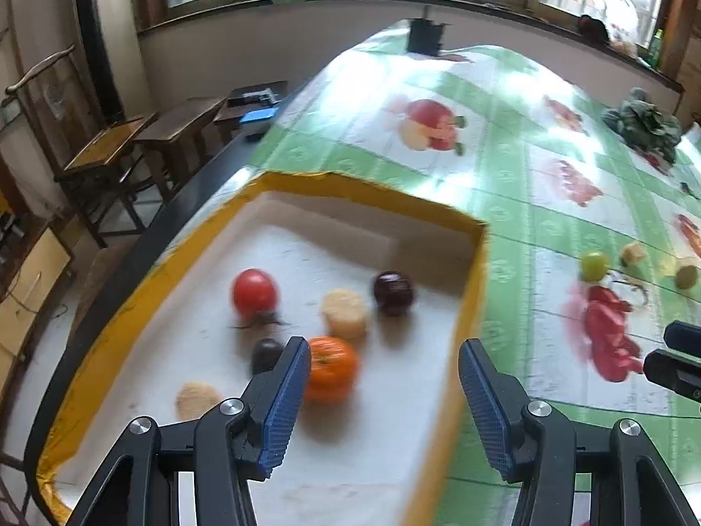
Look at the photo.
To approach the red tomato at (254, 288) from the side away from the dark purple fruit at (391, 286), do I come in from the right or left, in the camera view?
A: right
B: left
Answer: B: left
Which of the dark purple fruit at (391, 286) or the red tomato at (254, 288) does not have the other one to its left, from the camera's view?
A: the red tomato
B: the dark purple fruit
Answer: A: the red tomato
